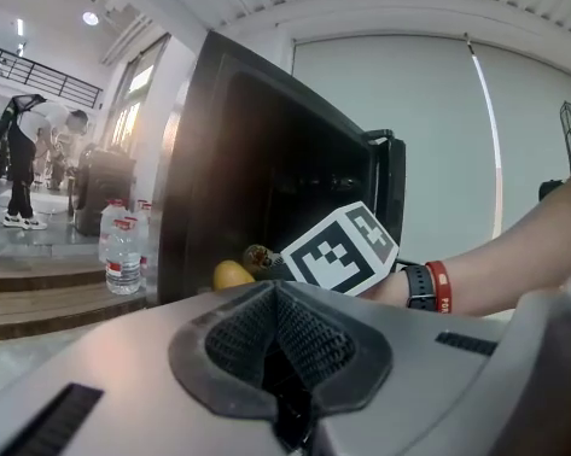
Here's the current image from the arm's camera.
depth reading for the surface at (141, 183): 218 cm
larger camera distance the surface at (355, 218) or the surface at (147, 86): the surface at (147, 86)
the surface at (298, 23) z distance from camera: 120 cm
farther from viewpoint the surface at (181, 263) vs the surface at (403, 53): the surface at (403, 53)
camera depth of the surface at (420, 204): 126 cm
direct distance the surface at (298, 23)–the surface at (141, 183): 293 cm
